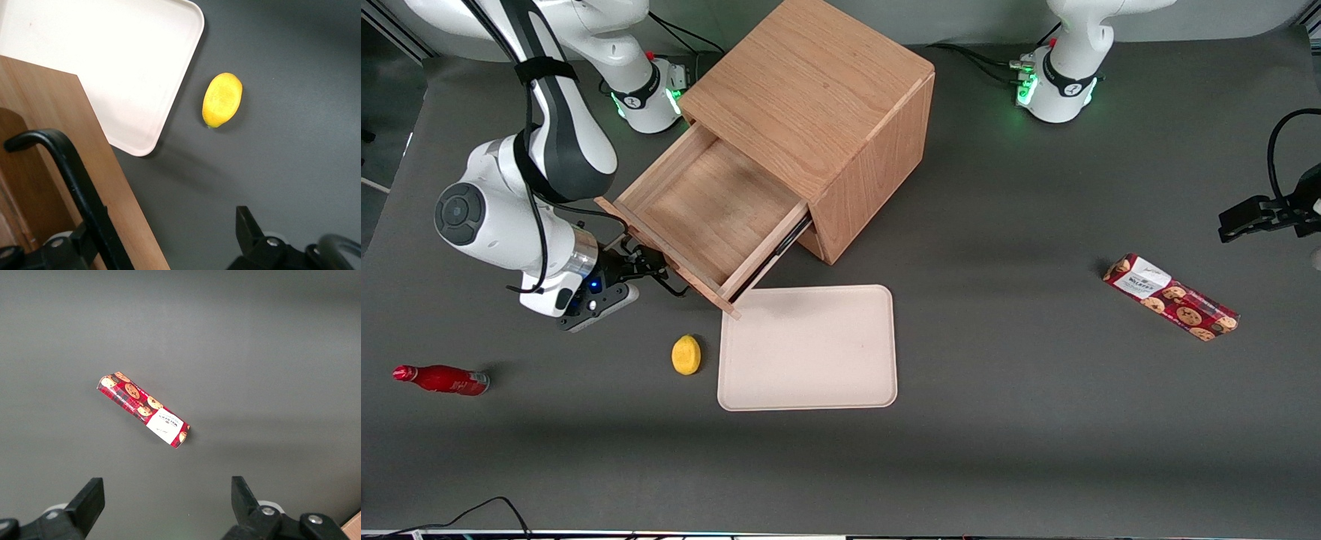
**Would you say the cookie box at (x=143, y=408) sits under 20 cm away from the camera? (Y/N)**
N

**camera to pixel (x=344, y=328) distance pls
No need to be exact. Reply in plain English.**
Somewhere near 53 cm.

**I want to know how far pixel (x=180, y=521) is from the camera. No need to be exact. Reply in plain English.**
65 cm or so.

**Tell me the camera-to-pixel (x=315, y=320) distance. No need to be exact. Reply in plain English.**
Maybe 52 cm.

